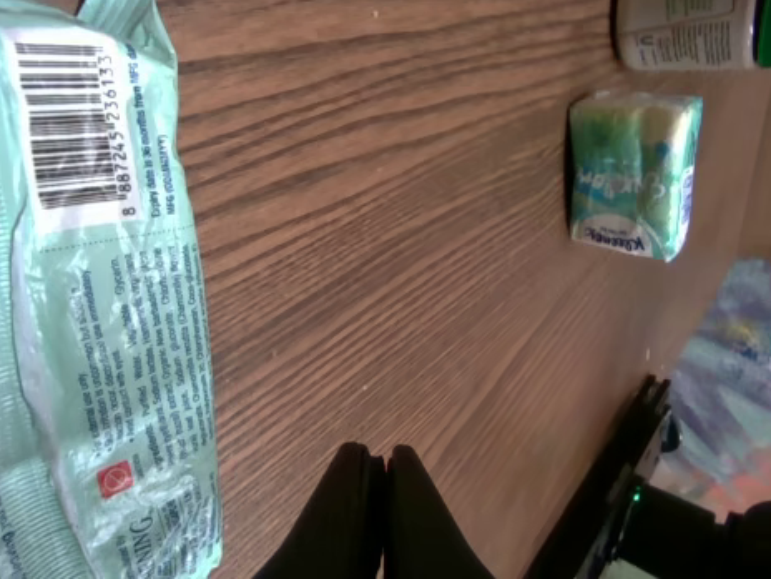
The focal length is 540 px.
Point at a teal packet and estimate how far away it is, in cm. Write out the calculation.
Position in the image: (633, 130)
Edge pixels: (627, 251), (637, 93)
Size in pixels = √((637 − 627)² + (251 − 93)²) = 158 px
Physical size ≈ 7.4 cm
Depth = focal length × physical size ÷ size in pixels = 540 × 7.4 ÷ 158 = 25.3 cm
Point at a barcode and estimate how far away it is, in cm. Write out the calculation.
Position in the image: (68, 80)
Edge pixels: (64, 38), (91, 224)
Size in pixels = √((91 − 64)² + (224 − 38)²) = 188 px
Physical size ≈ 2.7 cm
Depth = focal length × physical size ÷ size in pixels = 540 × 2.7 ÷ 188 = 7.8 cm
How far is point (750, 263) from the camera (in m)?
0.819
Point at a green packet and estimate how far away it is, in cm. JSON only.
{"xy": [29, 470], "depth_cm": 8.1}
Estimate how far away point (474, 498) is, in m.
0.275
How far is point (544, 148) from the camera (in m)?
0.242
